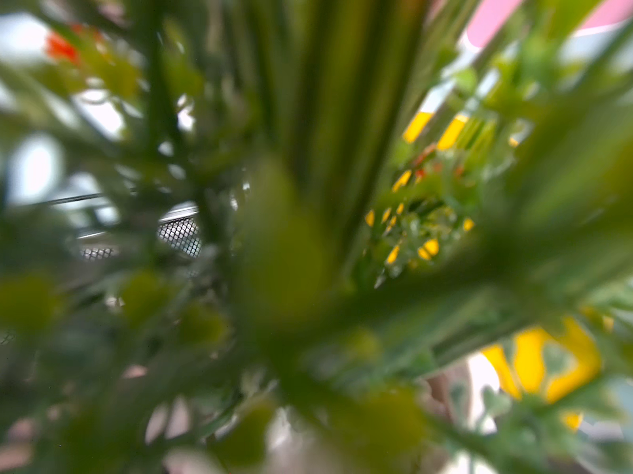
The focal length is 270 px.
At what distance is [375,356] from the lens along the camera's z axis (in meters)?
0.053

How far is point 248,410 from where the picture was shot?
0.075m

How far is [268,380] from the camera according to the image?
0.052 meters

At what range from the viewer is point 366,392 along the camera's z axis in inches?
2.55

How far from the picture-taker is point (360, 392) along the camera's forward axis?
0.055 metres

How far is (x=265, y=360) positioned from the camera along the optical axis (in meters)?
0.051
